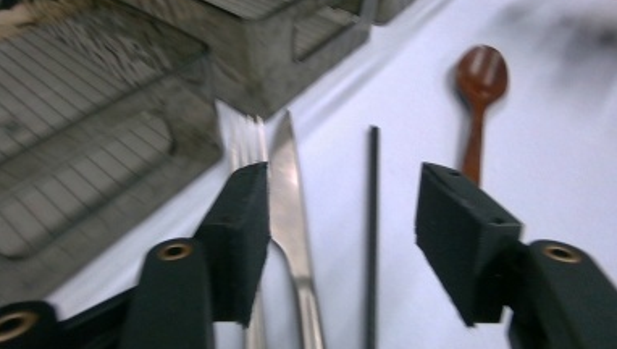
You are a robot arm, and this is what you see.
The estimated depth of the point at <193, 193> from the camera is 21.0 cm.
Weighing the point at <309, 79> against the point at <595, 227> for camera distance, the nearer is the point at <595, 227>.
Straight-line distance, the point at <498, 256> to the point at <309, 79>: 21.8 cm.
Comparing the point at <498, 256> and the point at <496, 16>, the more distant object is the point at <496, 16>.
